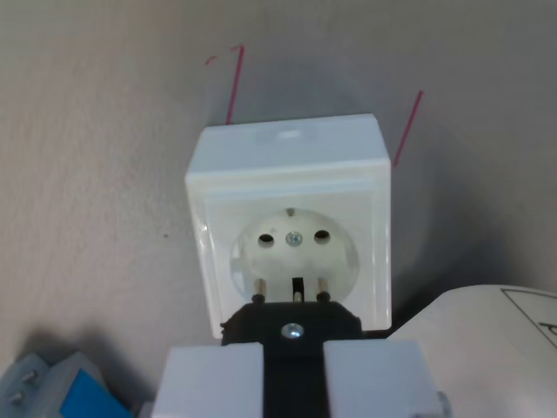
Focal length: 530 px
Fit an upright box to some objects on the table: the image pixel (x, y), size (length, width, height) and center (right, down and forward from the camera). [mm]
- white power socket: [277, 203], [59, 59, 52], [5, 3, 185] mm

